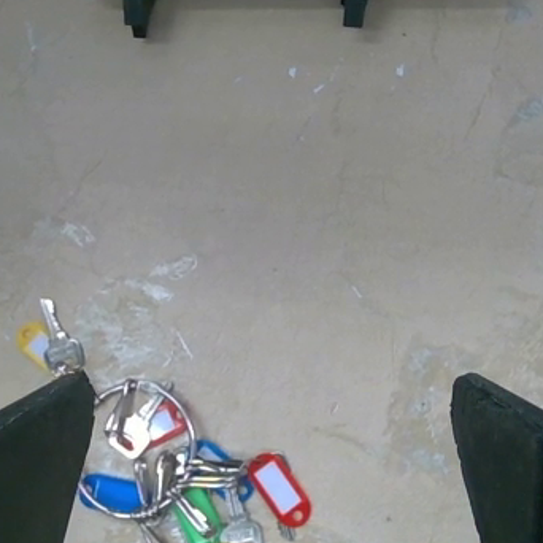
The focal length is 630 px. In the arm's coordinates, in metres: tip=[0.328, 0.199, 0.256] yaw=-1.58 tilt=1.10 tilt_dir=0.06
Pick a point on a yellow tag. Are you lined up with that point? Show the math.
Yellow tag: pixel (32, 338)
Where the gripper would land if it went straight down: (322, 428)
Error right in the image ≈ -0.192 m
Error up in the image ≈ 0.060 m
Image right, in the arm's axes = (cos(yaw), sin(yaw)) = (cos(-1.58), sin(-1.58)) = (-0.009, -1.000)
Image up, in the arm's axes = (-sin(yaw), cos(yaw)) = (1.000, -0.009)
Move = error right * image right + error up * image up = -0.192 * (-0.009, -1.000) + 0.060 * (1.000, -0.009) = (0.062, 0.191) m
Target = tip + move = (0.328, 0.199) + (0.062, 0.191) = (0.390, 0.390) m
Length of the move = sqrt(0.062^2 + 0.191^2) = 0.201 m
Lined up (within 0.02 m)? 0.201 >= 0.02, so no
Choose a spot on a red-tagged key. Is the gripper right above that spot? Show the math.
Red-tagged key: pixel (273, 478)
Where the gripper would land if it went straight down: (322, 428)
Error right in the image ≈ -0.030 m
Error up in the image ≈ -0.030 m
Image right, in the arm's axes = (cos(yaw), sin(yaw)) = (cos(-1.58), sin(-1.58)) = (-0.009, -1.000)
Image up, in the arm's axes = (-sin(yaw), cos(yaw)) = (1.000, -0.009)
Move = error right * image right + error up * image up = -0.030 * (-0.009, -1.000) + (-0.030) * (1.000, -0.009) = (-0.030, 0.030) m
Target = tip + move = (0.328, 0.199) + (-0.030, 0.030) = (0.298, 0.229) m
Length of the move = sqrt((-0.030)^2 + 0.030^2) = 0.042 m
Lined up (within 0.02 m)? 0.042 >= 0.02, so no
